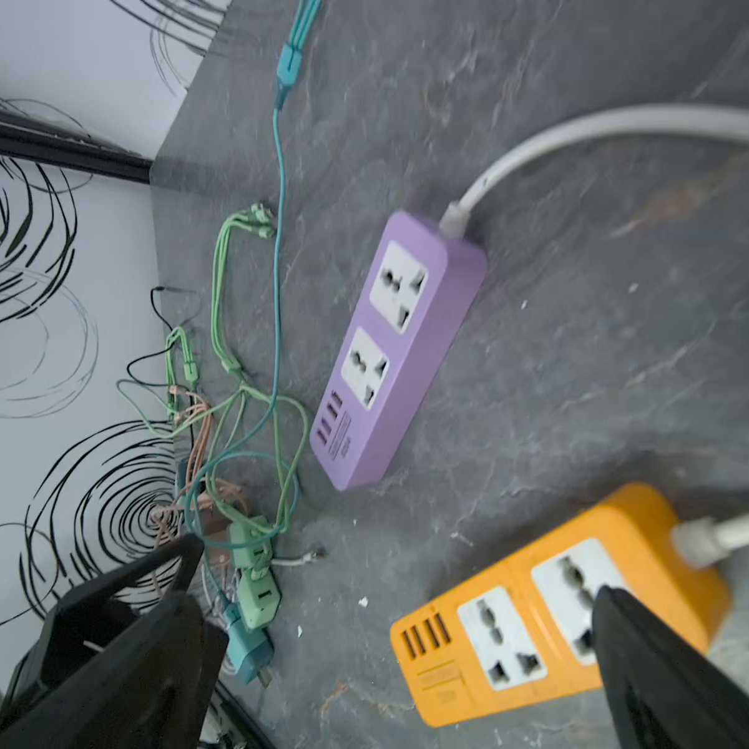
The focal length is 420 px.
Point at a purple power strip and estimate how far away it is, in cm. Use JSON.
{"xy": [427, 271], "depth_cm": 19.8}
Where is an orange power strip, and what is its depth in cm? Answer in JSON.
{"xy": [494, 648], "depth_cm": 18.2}
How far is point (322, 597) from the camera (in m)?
0.346
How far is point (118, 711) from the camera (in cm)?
6.7
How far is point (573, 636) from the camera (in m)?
0.155
